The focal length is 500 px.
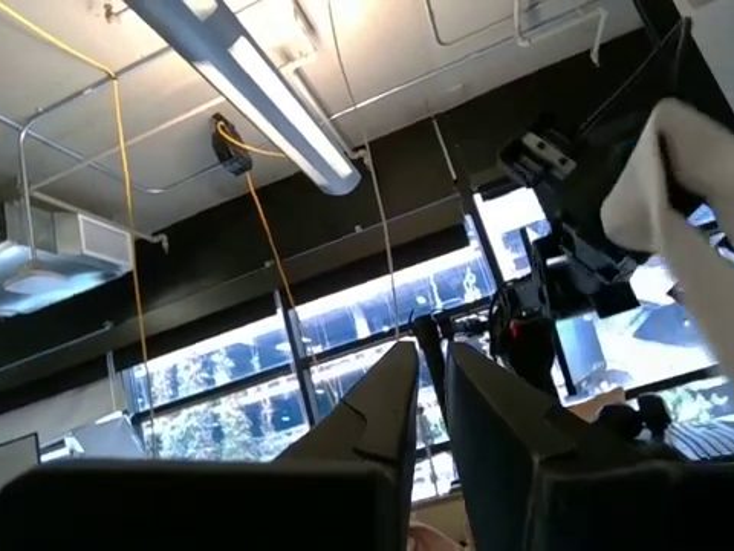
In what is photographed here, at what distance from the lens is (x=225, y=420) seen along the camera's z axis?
136.47 inches

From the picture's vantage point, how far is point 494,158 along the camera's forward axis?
3.166 meters

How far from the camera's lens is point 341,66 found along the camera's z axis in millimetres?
2739

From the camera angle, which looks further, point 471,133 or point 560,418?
point 471,133

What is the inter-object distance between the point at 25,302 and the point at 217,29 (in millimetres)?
3128

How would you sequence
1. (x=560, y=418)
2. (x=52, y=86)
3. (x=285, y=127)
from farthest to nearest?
(x=52, y=86)
(x=285, y=127)
(x=560, y=418)

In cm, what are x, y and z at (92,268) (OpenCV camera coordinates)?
(-184.0, -4.6, 331.3)

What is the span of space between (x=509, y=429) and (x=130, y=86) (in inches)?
117.80

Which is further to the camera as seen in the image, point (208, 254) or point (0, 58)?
point (208, 254)

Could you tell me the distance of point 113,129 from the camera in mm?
2813

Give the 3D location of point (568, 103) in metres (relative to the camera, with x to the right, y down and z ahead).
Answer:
(1.273, -1.090, 3.118)

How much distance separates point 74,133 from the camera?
2.765 meters

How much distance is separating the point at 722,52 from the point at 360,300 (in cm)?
247.5

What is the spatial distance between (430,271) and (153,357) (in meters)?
2.133

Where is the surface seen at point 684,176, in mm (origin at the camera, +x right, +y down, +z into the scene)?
(210, -65, 323)

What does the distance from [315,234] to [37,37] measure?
181.5 cm

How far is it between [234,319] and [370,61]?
1.958 m

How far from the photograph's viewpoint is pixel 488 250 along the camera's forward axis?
3081mm

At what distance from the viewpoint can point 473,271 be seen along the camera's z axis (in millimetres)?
3245

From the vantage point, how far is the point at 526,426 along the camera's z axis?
2.59 inches

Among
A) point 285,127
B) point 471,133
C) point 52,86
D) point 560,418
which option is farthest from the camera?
point 471,133

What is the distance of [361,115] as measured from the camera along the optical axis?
10.285 ft

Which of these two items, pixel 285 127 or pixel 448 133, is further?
pixel 448 133
